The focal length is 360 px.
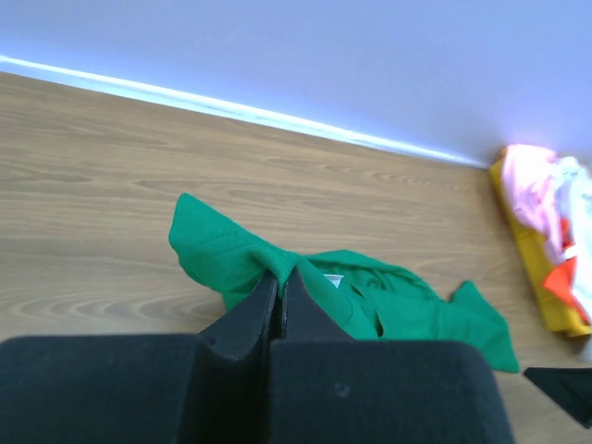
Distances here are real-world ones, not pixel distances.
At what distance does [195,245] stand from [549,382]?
0.465m

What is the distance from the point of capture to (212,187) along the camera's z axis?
0.510 meters

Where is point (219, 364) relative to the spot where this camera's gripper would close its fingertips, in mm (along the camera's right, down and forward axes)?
(-3, -2, -105)

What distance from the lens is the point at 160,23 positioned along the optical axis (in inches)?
18.44

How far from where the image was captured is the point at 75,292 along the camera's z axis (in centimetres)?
39.0

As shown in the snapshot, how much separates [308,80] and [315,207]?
198 millimetres

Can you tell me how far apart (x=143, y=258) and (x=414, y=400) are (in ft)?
1.468

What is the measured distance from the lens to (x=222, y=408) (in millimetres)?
50

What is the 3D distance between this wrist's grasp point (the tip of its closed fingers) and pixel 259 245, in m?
0.018

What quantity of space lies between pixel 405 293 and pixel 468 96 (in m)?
0.353

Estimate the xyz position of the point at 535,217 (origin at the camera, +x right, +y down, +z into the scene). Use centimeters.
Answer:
(41.4, -1.5, 62.8)

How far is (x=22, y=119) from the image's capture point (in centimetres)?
45.6

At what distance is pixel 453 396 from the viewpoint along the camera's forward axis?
30 millimetres

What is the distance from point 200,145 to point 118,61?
16.3 centimetres

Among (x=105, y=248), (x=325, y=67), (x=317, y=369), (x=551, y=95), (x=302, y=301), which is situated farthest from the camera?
(x=551, y=95)

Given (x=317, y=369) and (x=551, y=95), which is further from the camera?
(x=551, y=95)

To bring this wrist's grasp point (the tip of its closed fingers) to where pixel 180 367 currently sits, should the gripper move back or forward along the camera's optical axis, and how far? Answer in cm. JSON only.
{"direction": "back", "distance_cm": 11.5}

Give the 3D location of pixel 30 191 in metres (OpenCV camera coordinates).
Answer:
(-0.314, -0.040, 0.420)

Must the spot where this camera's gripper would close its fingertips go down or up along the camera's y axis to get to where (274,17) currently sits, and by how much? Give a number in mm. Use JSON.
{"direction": "up", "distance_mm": 293}

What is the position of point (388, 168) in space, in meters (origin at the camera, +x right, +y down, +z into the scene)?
(0.163, -0.104, 0.657)

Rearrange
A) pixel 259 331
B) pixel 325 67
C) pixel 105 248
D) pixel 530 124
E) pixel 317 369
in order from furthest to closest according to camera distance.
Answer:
pixel 530 124
pixel 325 67
pixel 105 248
pixel 259 331
pixel 317 369

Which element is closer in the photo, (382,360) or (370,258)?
(382,360)

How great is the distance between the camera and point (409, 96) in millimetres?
602

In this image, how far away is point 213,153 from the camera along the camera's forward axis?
0.537 m

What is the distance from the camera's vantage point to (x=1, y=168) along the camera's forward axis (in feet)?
1.379

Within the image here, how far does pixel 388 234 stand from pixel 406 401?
0.572 m

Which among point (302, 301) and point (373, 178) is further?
point (373, 178)
